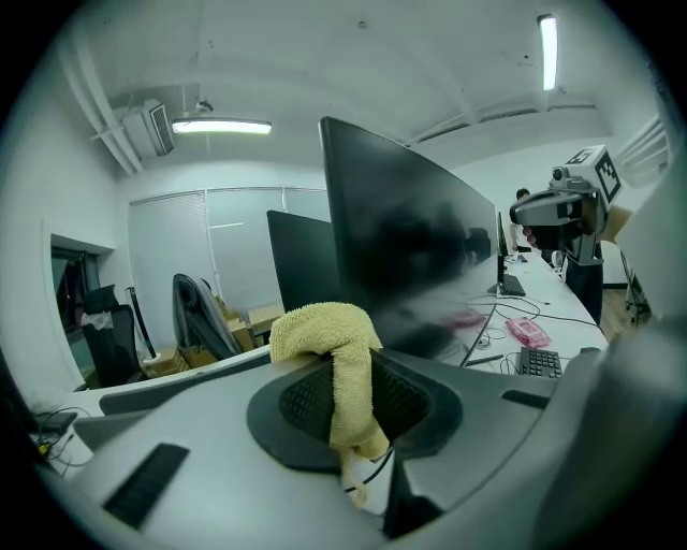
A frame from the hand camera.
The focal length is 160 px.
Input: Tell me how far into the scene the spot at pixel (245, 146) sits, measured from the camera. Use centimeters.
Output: 193.5 cm
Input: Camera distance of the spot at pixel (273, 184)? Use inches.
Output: 89.6 in
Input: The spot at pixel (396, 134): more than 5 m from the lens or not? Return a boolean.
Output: False
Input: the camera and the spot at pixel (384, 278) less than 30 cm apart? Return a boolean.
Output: True
